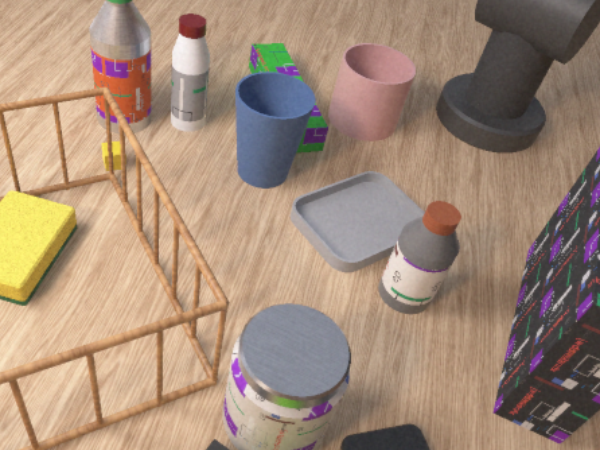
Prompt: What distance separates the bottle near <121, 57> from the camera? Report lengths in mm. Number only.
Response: 637

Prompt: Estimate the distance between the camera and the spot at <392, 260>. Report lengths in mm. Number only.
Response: 576

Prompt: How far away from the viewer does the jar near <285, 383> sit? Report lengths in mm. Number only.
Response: 395

